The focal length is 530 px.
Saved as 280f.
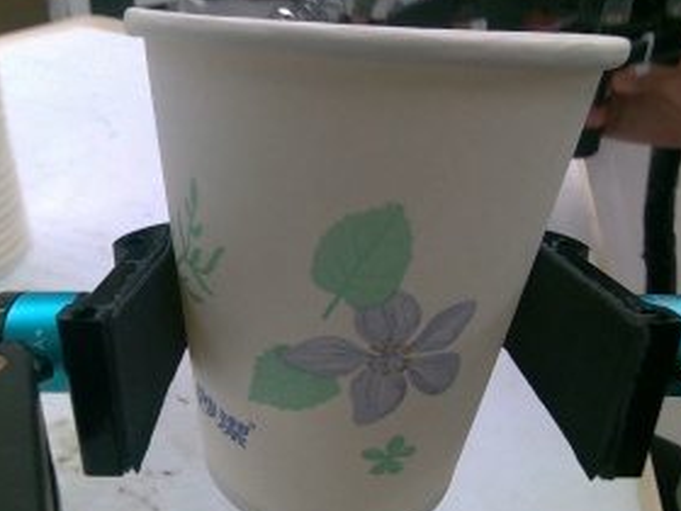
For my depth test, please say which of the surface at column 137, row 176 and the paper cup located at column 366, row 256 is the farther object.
The surface at column 137, row 176.
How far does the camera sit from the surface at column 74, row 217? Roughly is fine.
Approx. 10 inches.
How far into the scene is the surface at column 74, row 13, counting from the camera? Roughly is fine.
Approx. 76 inches.
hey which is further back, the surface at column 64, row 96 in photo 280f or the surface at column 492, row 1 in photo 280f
The surface at column 64, row 96 in photo 280f.
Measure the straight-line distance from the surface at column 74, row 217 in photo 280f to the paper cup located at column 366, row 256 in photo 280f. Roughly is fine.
Approx. 9 inches.
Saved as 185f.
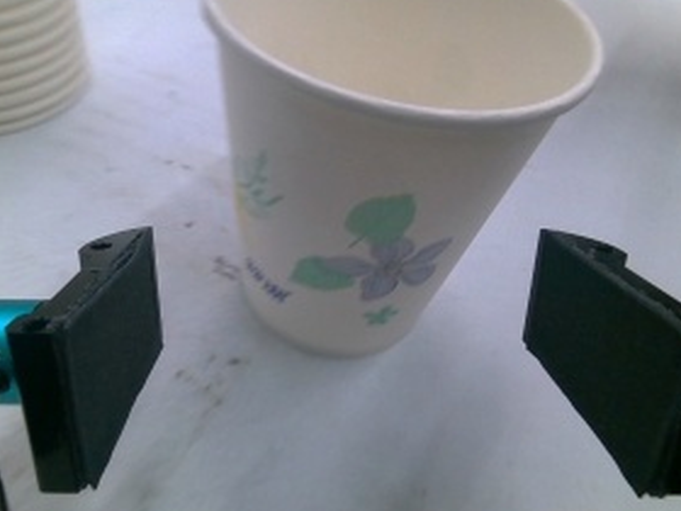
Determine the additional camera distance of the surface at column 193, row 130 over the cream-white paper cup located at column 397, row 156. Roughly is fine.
Approx. 4 inches.
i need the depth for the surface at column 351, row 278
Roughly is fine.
Approx. 4 inches.
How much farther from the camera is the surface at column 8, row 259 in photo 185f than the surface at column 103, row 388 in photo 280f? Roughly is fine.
3 inches.
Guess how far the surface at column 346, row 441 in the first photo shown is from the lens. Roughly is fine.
Approx. 3 inches.
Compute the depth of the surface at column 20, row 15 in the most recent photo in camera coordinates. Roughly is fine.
Approx. 6 inches.
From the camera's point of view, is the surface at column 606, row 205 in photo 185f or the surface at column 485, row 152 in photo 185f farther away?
The surface at column 606, row 205 in photo 185f.
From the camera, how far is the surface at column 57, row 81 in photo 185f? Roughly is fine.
Approx. 7 inches.
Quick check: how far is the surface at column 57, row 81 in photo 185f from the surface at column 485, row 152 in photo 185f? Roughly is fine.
Approx. 6 inches.
